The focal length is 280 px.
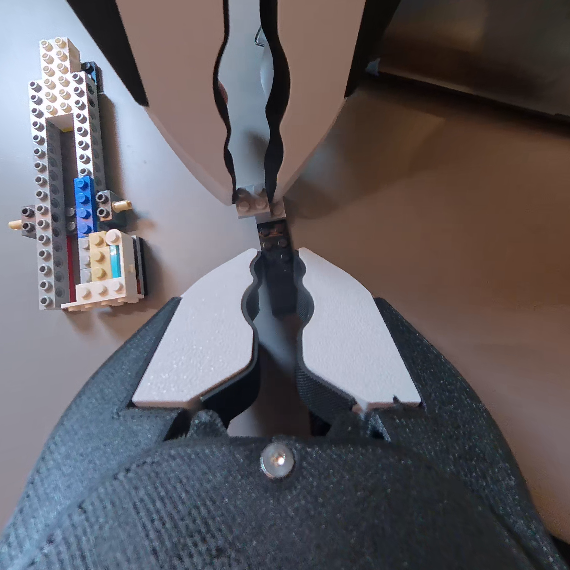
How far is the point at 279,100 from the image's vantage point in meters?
0.097

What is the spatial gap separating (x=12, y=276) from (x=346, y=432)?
19.2 centimetres

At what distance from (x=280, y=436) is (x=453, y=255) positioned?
0.127 m

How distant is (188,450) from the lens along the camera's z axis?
0.052 m

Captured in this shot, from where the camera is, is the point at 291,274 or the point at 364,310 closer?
the point at 364,310

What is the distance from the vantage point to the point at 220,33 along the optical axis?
7.3 centimetres

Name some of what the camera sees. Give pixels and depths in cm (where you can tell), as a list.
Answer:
- small grey plate (260,205): 13.1 cm
- black plate (276,269): 14.4 cm
- table (449,262): 14.5 cm
- partial build (74,184)

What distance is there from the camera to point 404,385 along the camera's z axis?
6.9 centimetres

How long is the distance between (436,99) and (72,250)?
0.723ft

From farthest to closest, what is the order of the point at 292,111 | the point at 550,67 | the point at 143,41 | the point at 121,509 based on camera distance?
the point at 550,67, the point at 292,111, the point at 143,41, the point at 121,509

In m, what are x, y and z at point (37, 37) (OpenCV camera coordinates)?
(-0.156, -0.156, 0.163)

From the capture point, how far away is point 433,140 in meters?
0.150

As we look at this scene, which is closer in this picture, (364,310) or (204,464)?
(204,464)

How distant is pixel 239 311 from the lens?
8.9 cm

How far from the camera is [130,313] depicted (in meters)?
0.147

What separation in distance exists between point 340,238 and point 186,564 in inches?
5.19

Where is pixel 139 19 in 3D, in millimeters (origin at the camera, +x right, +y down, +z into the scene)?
(-38, -69, 67)

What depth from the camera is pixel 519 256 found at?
14.3 cm
